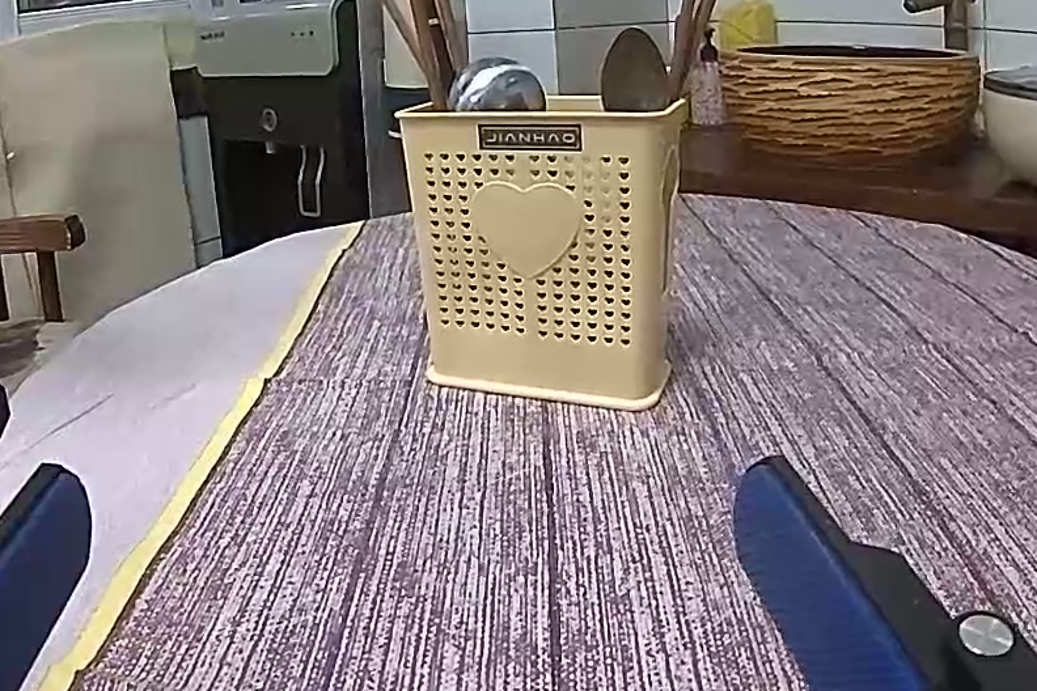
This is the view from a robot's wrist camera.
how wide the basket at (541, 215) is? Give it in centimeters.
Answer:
That'd be about 13 cm.
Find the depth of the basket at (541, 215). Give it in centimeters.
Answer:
Its depth is about 39 cm.
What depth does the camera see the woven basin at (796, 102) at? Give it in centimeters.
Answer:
Roughly 89 cm.
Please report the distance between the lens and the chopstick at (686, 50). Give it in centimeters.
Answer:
Somewhere near 39 cm.
